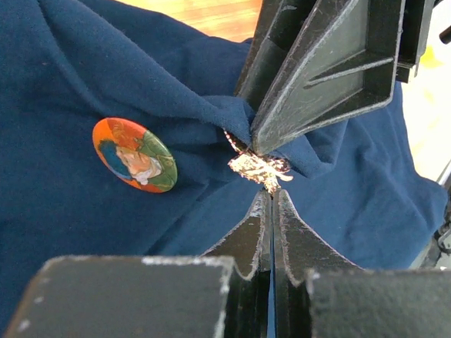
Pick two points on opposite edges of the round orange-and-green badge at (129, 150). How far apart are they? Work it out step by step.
Physical size ≈ 4.9 cm
Opposite edges: (97, 123), (173, 186)
Apparent size = √((173 - 97)² + (186 - 123)²) = 99 px
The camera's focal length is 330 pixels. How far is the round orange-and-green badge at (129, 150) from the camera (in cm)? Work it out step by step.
Distance from the camera = focal length · physical size / apparent size = 330 · 4.9 / 99 = 16.3 cm
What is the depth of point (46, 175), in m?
0.170
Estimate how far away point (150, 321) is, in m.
0.031
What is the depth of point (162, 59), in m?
0.209
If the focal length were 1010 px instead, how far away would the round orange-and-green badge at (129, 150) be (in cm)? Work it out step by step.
Distance from the camera = focal length · physical size / apparent size = 1010 · 4.9 / 99 = 50.0 cm
